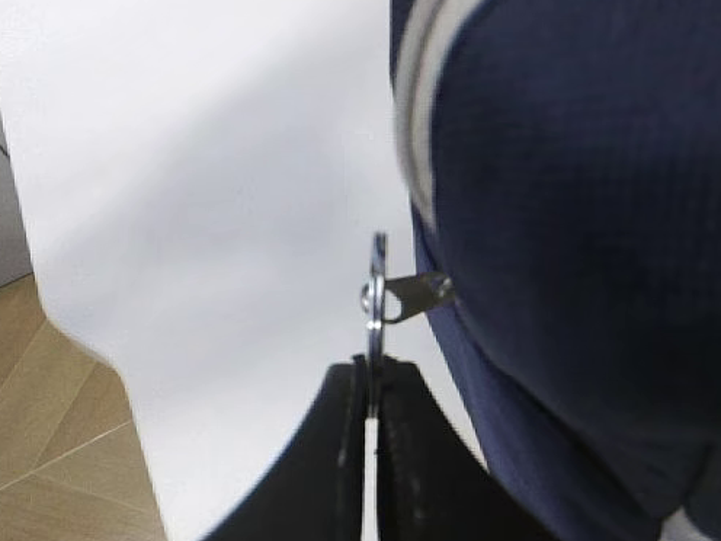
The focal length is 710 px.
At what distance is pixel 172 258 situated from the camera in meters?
0.327

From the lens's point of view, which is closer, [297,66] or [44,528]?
[297,66]

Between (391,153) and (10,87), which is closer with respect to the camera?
(391,153)

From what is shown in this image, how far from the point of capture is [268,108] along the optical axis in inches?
14.68

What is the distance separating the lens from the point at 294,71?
15.19 inches

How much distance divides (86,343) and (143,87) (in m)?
0.164

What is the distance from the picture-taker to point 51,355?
130.9 cm

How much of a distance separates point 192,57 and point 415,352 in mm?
236

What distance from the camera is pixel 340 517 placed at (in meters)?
0.075

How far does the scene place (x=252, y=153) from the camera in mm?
356

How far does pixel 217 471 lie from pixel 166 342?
64 mm

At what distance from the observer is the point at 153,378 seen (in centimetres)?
29.2

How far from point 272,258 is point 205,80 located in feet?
0.450

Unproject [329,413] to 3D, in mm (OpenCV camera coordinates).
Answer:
(-4, 19, 97)

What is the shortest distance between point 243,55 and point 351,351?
0.674 feet

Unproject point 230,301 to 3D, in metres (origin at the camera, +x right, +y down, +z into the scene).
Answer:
(-0.056, 0.013, 0.307)

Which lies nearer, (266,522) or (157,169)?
(266,522)

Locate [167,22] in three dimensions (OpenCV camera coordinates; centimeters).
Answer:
(-11.7, -15.1, 43.6)

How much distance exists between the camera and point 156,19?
44.1cm

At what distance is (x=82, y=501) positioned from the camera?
114.3 cm

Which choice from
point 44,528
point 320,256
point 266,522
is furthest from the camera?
point 44,528

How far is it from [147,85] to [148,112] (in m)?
0.024

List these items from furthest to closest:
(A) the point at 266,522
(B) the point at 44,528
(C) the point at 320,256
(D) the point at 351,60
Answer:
(B) the point at 44,528 → (D) the point at 351,60 → (C) the point at 320,256 → (A) the point at 266,522
